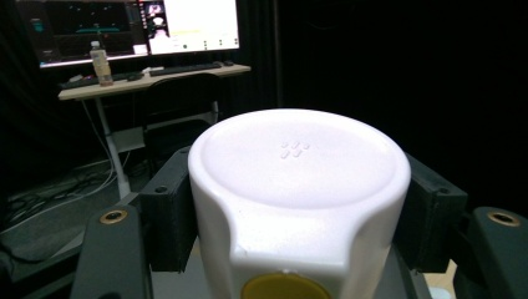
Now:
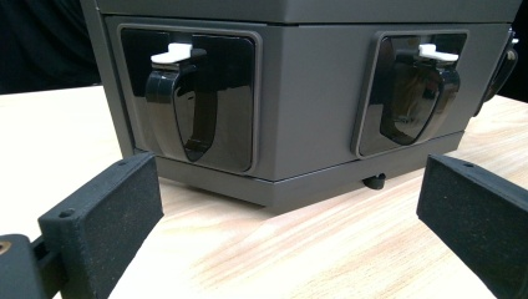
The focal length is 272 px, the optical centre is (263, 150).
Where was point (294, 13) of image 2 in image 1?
out of view
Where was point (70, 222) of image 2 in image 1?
on the gripper
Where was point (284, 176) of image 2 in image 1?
out of view
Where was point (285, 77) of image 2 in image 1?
out of view
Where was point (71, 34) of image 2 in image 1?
[38, 128]
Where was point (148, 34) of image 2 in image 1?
out of view
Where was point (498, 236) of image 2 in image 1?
on the gripper
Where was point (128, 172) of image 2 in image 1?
on the gripper
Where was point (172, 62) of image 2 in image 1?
out of view
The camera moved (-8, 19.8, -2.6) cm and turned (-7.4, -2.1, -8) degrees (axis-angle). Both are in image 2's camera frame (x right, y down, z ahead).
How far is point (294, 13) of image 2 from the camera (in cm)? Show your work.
Match in image 1: out of view, so can't triangulate
Depth by eye ≈ 10.8 cm
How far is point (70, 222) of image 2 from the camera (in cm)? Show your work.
Match in image 1: it moves with the camera, so can't triangulate
Depth by eye ≈ 5.7 cm
